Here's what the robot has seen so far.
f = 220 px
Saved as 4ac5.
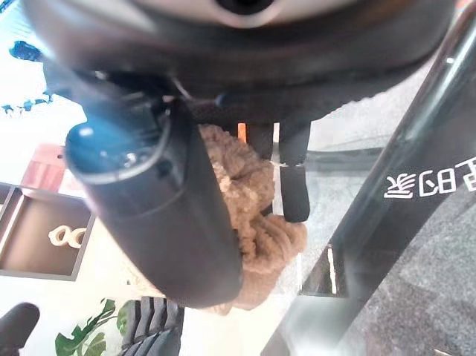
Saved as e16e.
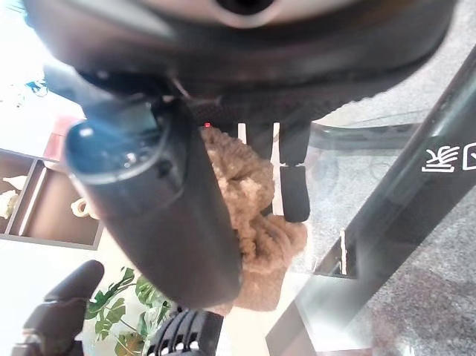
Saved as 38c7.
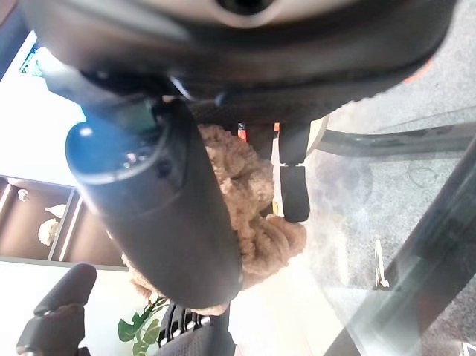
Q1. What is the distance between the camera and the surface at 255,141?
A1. around 117 mm

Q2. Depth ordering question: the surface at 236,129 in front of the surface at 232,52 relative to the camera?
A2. no

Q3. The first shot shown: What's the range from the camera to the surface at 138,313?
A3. around 235 mm

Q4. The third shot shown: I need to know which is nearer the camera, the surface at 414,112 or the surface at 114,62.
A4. the surface at 114,62

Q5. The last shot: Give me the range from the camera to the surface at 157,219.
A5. around 64 mm

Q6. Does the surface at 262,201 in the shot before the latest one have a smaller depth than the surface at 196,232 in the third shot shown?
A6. no

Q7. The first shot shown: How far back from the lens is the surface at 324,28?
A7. around 40 mm

